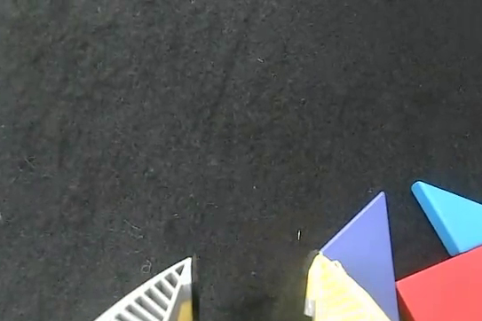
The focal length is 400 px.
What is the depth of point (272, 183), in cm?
18.1
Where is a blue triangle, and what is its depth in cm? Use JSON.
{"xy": [465, 223], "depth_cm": 16.8}
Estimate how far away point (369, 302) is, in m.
0.11
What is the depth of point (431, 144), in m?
0.19
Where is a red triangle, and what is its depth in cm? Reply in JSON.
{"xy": [455, 303], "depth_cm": 15.5}
